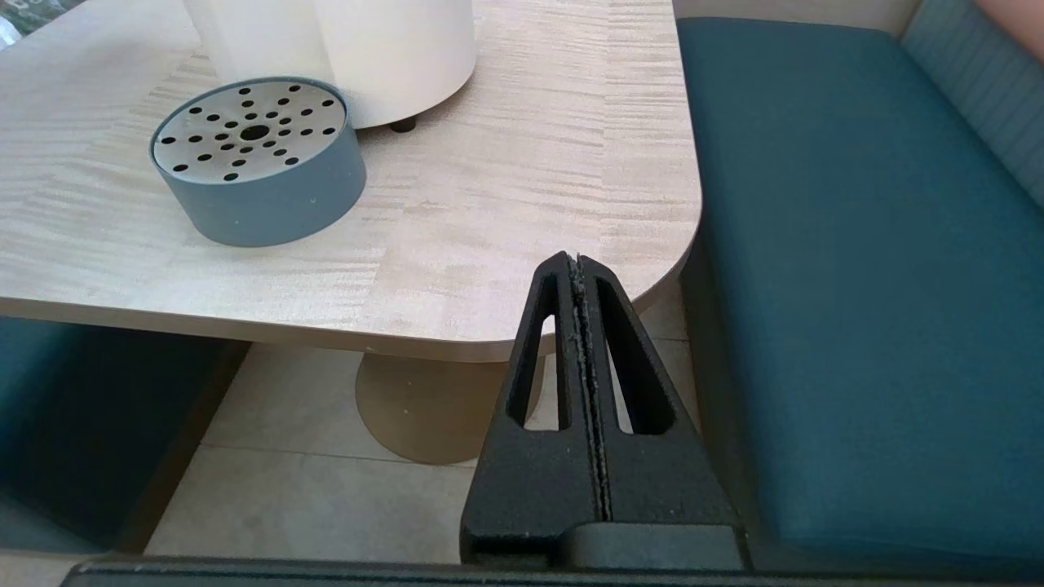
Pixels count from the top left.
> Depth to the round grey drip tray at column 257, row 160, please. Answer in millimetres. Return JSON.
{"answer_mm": 315}
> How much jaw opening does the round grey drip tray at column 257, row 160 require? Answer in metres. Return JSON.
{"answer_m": 0.111}
